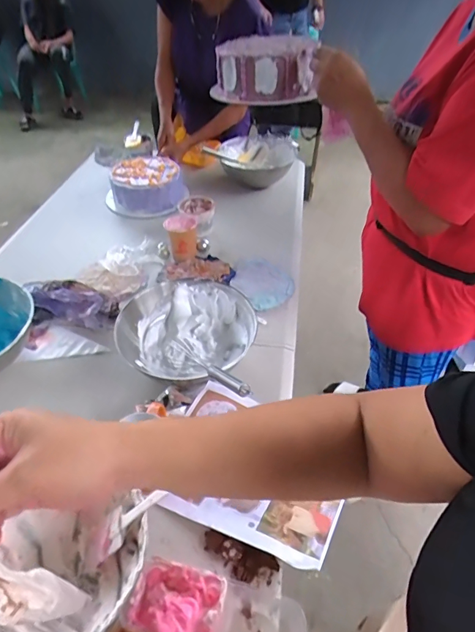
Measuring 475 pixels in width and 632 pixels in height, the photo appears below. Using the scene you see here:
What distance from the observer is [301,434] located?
0.32 m

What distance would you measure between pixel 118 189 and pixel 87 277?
0.33m

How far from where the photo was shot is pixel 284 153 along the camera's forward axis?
4.140 feet

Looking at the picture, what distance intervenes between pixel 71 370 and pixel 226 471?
509 millimetres

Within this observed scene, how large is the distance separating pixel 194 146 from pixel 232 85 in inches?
21.15

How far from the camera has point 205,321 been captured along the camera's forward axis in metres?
0.82

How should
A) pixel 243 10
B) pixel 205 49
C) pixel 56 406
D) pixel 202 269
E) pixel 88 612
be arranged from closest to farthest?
pixel 88 612 < pixel 56 406 < pixel 202 269 < pixel 243 10 < pixel 205 49

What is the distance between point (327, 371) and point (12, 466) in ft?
4.78

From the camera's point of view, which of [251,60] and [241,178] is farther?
[241,178]

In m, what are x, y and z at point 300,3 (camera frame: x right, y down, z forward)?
(0.352, -1.734, 2.354)

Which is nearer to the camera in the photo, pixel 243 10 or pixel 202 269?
pixel 202 269

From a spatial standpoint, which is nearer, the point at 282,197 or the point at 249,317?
the point at 249,317

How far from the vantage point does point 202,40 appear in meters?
1.25

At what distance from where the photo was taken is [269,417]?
0.33 metres

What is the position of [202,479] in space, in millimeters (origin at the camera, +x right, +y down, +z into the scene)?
(-26, 122, 315)

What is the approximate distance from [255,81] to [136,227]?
577mm

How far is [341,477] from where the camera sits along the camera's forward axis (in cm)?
34.7

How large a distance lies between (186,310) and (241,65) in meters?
0.47

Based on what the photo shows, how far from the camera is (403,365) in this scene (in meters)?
0.95

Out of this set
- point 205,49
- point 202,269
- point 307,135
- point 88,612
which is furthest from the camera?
point 307,135

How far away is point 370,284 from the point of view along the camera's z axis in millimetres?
932

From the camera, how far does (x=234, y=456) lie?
316mm

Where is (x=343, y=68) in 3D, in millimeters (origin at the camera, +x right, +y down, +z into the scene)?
(168, -395, 675)
